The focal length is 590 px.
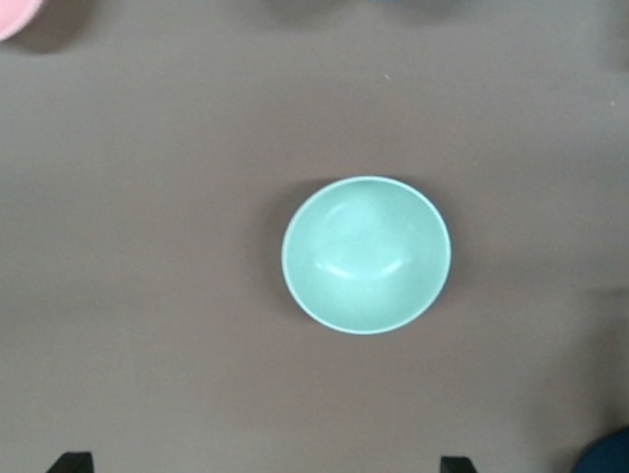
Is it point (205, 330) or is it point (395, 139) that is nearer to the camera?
point (395, 139)

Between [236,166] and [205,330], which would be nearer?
[236,166]

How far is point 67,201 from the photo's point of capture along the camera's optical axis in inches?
20.11

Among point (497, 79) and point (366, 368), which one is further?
point (366, 368)

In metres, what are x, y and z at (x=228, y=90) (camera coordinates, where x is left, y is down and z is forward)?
(0.070, -0.119, 0.483)

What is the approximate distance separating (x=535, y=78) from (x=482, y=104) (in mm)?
46

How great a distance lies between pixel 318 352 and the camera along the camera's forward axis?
559mm

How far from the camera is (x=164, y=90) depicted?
0.483 meters

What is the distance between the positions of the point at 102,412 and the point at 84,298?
12.4cm

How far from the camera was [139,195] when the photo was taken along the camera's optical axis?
51.0 cm

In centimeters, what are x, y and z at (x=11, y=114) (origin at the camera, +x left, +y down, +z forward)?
(25.2, -10.1, 48.8)

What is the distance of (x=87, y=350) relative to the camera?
21.91 inches

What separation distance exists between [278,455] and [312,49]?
15.54 inches

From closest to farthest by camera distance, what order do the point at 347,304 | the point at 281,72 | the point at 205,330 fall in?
the point at 281,72 → the point at 347,304 → the point at 205,330

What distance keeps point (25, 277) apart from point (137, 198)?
133 mm

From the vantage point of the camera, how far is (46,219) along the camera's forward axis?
0.516 m

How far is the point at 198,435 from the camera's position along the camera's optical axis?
1.927 feet

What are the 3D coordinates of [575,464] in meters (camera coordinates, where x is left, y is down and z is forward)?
(-0.270, 0.237, 0.601)

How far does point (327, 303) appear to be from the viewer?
50.9 cm

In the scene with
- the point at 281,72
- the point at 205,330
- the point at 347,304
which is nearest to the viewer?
the point at 281,72

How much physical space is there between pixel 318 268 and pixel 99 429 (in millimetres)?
285

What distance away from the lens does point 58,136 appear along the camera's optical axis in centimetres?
49.3

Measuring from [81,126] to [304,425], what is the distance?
0.349m
